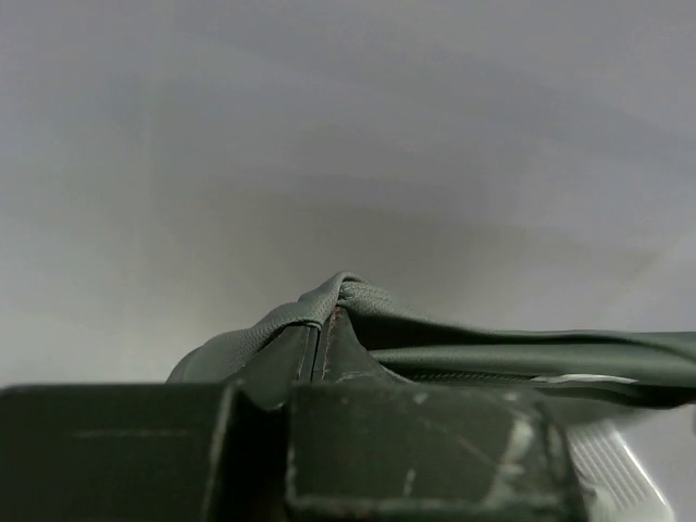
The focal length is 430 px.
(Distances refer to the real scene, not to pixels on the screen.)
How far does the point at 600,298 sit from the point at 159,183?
77.8cm

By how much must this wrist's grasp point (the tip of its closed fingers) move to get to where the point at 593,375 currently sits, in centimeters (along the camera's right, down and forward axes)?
(12.4, 3.5, 4.9)

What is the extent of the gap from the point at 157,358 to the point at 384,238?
0.327m

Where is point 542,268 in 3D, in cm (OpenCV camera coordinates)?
(31.2, 0.4, 65.6)

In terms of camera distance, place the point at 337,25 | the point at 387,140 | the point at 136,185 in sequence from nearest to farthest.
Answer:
the point at 337,25, the point at 136,185, the point at 387,140

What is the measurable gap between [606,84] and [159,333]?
0.573m

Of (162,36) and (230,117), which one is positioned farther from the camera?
(230,117)

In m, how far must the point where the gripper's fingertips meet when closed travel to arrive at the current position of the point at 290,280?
0.367

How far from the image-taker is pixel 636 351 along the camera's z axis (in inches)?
8.01

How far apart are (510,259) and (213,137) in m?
0.446

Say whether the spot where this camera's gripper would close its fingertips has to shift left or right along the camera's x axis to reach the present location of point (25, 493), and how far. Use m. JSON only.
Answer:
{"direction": "left", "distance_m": 0.017}

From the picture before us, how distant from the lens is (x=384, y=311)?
149 mm

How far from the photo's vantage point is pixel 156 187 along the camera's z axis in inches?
14.91

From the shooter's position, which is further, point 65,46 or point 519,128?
point 519,128

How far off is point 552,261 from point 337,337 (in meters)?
0.635

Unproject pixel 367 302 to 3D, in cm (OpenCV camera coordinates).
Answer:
(0.9, 1.3, 14.6)

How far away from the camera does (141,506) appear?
2.9 cm

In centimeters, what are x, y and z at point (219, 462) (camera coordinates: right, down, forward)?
(-1.1, 1.8, 4.0)

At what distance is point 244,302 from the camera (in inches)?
20.37

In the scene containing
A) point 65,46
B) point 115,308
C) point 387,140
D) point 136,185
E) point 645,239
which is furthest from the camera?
point 645,239

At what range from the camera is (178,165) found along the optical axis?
37.1 cm

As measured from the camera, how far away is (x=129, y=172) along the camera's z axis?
36.2cm

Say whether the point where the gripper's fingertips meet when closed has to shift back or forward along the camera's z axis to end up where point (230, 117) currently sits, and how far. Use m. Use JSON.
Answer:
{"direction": "forward", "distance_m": 0.206}

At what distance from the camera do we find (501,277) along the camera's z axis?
64.1 centimetres

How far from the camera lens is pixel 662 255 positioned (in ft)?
2.404

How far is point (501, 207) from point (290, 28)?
1.097ft
